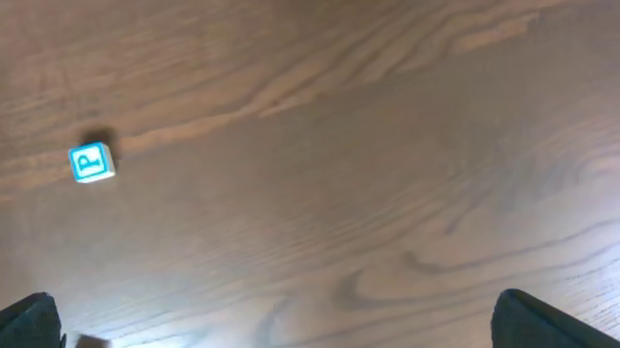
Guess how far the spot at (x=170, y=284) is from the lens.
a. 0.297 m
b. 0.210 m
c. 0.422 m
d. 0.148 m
c
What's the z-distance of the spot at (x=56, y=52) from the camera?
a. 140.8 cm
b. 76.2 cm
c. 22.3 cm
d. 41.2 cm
d
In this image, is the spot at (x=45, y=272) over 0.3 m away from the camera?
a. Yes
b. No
a
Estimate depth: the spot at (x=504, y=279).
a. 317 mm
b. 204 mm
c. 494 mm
c
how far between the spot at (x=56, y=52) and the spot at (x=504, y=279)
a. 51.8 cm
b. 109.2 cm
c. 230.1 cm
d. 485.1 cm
a
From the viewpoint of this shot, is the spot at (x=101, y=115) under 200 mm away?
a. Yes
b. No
b
